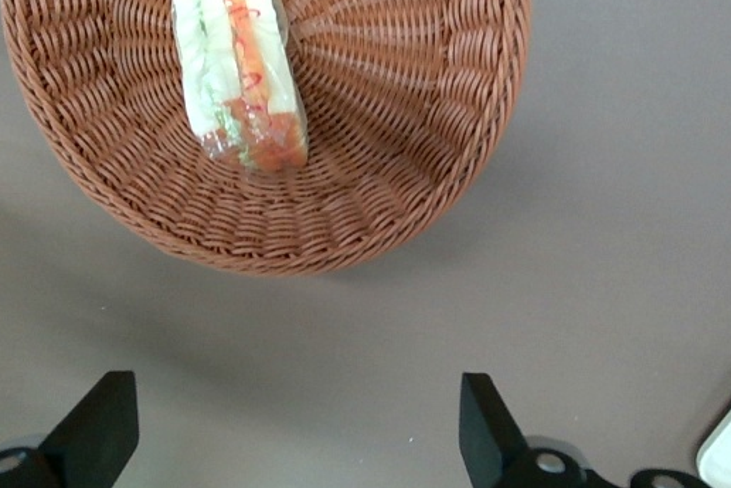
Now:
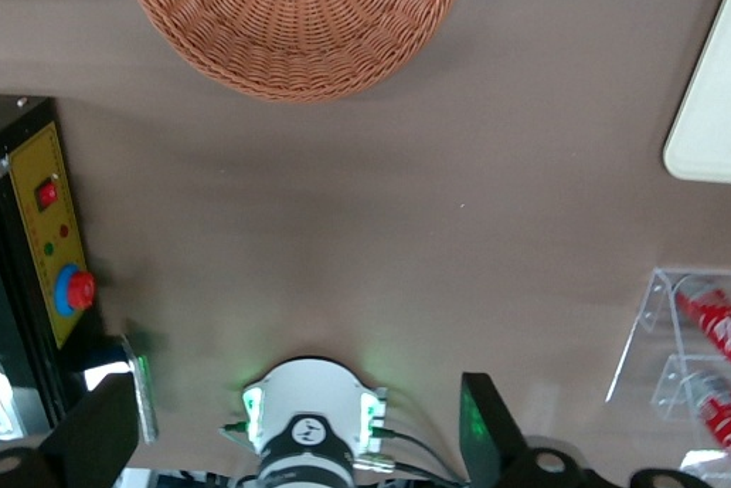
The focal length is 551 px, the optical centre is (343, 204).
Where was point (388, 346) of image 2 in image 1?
out of view
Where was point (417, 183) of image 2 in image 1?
[358, 395]
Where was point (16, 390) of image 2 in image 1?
out of view
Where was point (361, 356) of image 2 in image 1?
out of view
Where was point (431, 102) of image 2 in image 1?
[402, 302]
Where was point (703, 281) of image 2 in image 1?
out of view
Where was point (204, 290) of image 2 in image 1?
hidden
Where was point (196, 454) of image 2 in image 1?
out of view
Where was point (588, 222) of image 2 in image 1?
out of view
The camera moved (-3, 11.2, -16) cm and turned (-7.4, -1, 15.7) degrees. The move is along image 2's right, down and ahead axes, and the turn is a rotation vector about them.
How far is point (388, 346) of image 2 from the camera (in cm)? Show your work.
Same point in image 1: out of view, so can't triangulate
Depth ≈ 74.7 cm
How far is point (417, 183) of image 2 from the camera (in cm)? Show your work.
Same point in image 1: (358, 395)
Lens distortion: small
Without the rotation = (358, 395) rotated by (7.4, 1, -15.7) degrees = (407, 307)
Disparity in y = 307 − 183 = 124 px
Pixels from centre = 307 − 204 = 103 px
Depth = (focal length × move down − pixels from centre × move ahead) / disparity = (551 × 11.2 − 103 × (-16)) / 124 = (6171.2 − (-1648)) / 124 = 7819.2 / 124 = 63.1 cm
